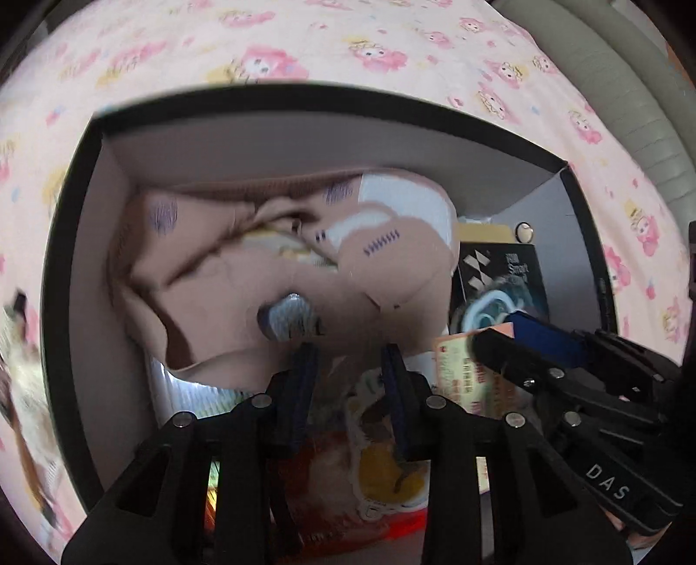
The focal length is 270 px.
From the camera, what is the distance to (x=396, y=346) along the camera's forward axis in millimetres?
116

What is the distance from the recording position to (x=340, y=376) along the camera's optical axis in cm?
12.0

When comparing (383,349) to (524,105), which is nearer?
(383,349)

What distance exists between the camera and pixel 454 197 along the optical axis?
0.615 feet

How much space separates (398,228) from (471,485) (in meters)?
0.126

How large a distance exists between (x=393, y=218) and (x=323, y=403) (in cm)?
10.5

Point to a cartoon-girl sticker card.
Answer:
(383, 474)

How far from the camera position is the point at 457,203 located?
0.648ft

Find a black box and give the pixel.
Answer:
[65, 270]

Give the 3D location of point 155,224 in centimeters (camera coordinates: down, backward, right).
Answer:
(-3.1, -11.1, -9.8)

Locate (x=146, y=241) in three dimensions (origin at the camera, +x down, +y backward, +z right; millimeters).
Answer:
(-21, -106, -100)

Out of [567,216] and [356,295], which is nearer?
[356,295]

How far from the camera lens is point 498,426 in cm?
6.7

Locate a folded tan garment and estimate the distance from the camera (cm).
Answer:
[269,270], 12.3 cm

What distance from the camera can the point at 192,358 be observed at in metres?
0.102

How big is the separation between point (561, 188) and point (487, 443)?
0.201 m

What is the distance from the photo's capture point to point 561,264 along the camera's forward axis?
0.545 feet

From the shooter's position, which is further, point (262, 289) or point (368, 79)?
point (368, 79)

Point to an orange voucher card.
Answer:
(465, 378)

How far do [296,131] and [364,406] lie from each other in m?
0.132

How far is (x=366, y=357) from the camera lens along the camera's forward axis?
121mm
